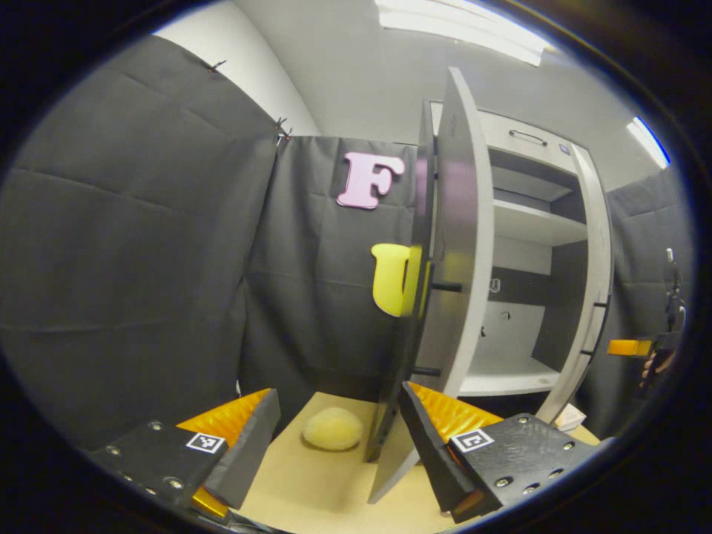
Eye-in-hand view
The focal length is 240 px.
Q1. i need the depth for the point at [406, 236]
[cm]
A1. About 100 centimetres.

Q2. Please identify which of the open cabinet near [523, 222] and the point at [293, 174] is nearest the camera.
A2. The open cabinet near [523, 222].

Q3. Could you check if the point at [334, 130] is closer to the camera than 100 centimetres? True or false?
A3. False.

Q4. How much farther into the scene does the point at [409, 126] lie than the point at [327, 322] in cm?
A4. About 133 centimetres.

Q5. Find the distance between the point at [274, 119] and the camera. [cm]
A5. About 101 centimetres.

Q6. Using depth, how far is the point at [314, 227] from the point at [327, 322] in cm?
A6. About 46 centimetres.

Q7. How far is the point at [409, 126] away from the open cabinet near [523, 222] in cm?
A7. About 248 centimetres.

